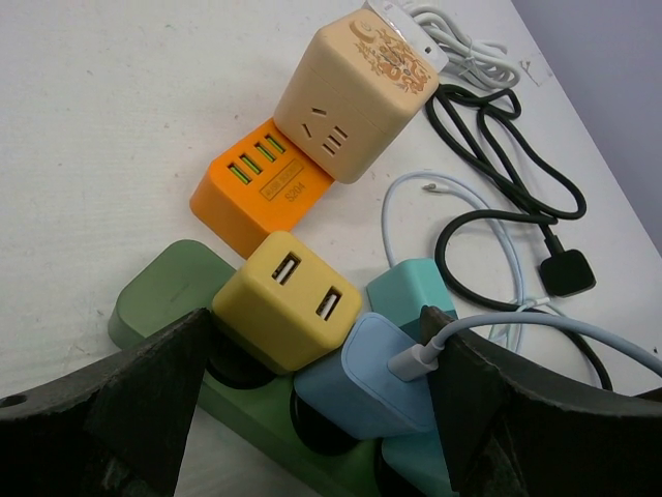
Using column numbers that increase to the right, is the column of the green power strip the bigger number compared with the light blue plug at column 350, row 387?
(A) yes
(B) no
B
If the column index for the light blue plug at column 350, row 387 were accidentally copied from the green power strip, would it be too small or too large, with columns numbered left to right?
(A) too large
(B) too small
B
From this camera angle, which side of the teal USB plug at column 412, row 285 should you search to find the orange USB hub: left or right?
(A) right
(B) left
B
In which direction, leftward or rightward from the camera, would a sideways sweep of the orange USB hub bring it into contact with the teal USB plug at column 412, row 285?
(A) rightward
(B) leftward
A
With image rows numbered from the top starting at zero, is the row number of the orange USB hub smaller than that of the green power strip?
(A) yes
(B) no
A
